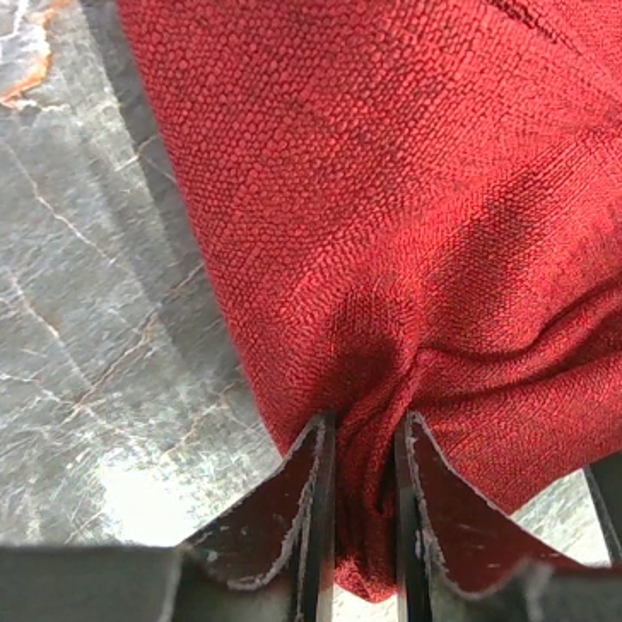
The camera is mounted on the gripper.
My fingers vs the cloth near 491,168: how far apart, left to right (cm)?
2.5 cm right
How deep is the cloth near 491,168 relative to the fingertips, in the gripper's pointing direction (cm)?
3.0 cm
